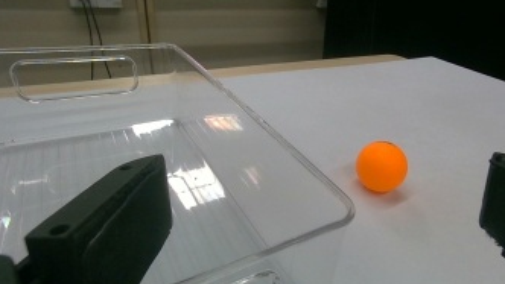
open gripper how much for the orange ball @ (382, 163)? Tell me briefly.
In reality, the orange ball @ (382, 163) is 0.04m wide.
